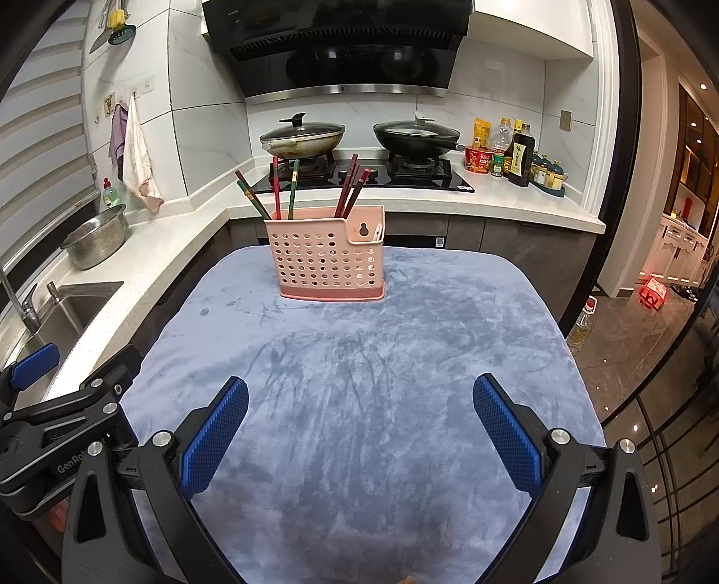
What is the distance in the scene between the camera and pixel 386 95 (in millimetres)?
1004

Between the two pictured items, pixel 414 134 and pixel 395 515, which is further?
pixel 414 134

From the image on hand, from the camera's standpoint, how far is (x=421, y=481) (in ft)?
0.796

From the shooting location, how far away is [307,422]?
305mm

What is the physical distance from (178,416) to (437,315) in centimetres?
41.8

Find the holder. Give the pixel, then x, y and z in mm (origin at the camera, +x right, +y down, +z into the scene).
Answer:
(326, 261), at (-55, -65, 437)

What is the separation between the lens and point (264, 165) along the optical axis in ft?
3.991

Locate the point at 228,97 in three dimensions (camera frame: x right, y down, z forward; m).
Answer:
(-0.565, -0.868, 0.842)

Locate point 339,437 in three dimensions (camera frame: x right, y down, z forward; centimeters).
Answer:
(-2.5, 15.4, 28.9)

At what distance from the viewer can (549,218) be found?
738mm

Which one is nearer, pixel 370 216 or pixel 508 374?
pixel 508 374

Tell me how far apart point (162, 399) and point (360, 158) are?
1.221 metres

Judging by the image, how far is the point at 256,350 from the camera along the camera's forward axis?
0.393m

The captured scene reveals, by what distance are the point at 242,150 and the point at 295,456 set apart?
1288mm

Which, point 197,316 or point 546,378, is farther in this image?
point 197,316

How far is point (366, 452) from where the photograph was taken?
27.4 centimetres

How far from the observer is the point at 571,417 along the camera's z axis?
0.266 metres

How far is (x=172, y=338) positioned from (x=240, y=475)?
30.0cm
